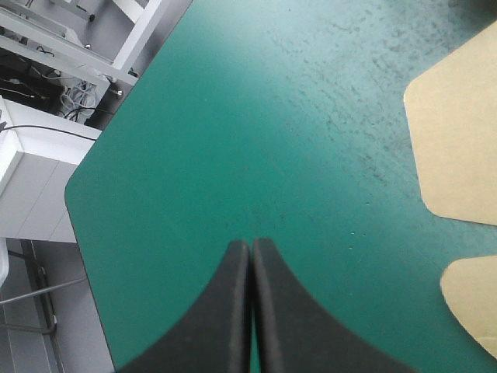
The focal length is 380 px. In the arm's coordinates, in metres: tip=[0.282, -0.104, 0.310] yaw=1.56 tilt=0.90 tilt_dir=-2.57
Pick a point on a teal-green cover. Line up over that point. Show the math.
Teal-green cover: at (234, 116)
Going straight down, the gripper lands at: (425, 289)
Offset right in the picture ≈ -0.183 m
Offset up in the picture ≈ 0.211 m
Picture right, in the arm's axes = (cos(yaw), sin(yaw)) = (cos(1.56), sin(1.56)) = (0.011, 1.000)
Picture up, in the arm's axes = (-sin(yaw), cos(yaw)) = (-1.000, 0.011)
Move = offset right · picture right + offset up · picture up = -0.183 · (0.011, 1.000) + 0.211 · (-1.000, 0.011) = (-0.213, -0.181) m
Goal = tip + move = (0.282, -0.104) + (-0.213, -0.181) = (0.069, -0.285) m
Distance to move = √((-0.213)² + (-0.181)²) = 0.280 m
Lined up before the move (within 0.02 m)? 0.280 ≥ 0.02, so no
